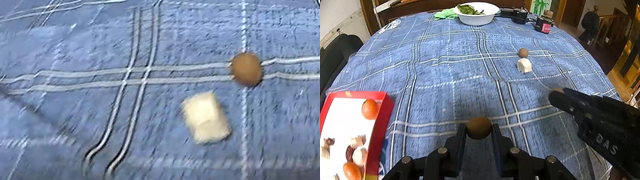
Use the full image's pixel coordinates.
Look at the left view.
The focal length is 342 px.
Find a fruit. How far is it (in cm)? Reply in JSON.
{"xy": [246, 68], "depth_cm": 20.6}
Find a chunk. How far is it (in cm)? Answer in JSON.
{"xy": [208, 118], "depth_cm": 17.6}
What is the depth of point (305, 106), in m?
0.19
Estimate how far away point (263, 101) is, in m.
0.20
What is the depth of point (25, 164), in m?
0.21
